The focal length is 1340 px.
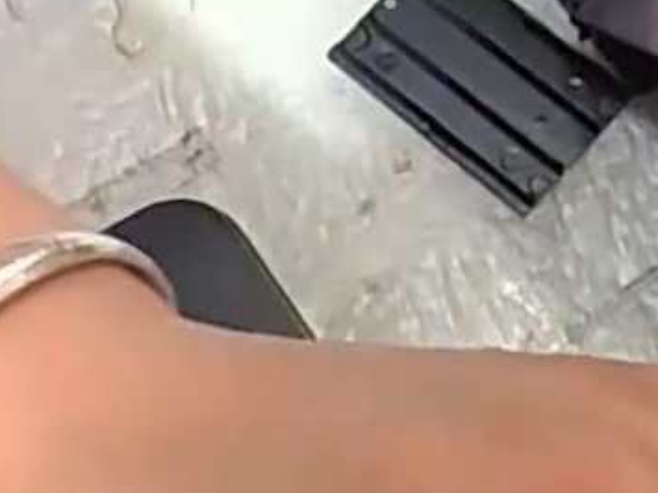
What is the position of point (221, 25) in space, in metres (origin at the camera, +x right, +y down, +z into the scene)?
(-0.023, -0.048, 0.290)

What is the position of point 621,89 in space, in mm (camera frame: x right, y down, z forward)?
(61, -33, 276)

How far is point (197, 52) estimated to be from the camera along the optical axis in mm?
289

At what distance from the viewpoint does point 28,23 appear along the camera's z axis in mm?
296

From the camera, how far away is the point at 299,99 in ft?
0.934

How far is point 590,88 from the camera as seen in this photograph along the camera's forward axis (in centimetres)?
27.6

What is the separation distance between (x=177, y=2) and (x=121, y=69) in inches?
0.74

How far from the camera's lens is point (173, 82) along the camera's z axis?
288 millimetres

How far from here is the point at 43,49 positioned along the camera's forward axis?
294mm

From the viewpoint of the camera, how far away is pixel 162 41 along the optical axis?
0.954 feet

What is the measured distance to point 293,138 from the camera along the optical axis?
283 mm

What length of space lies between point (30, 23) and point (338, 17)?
0.067 meters

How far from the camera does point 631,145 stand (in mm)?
276

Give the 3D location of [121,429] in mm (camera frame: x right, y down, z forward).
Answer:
(-21, 18, 139)

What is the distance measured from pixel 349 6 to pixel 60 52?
0.207 feet

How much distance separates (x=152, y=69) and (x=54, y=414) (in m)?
0.157
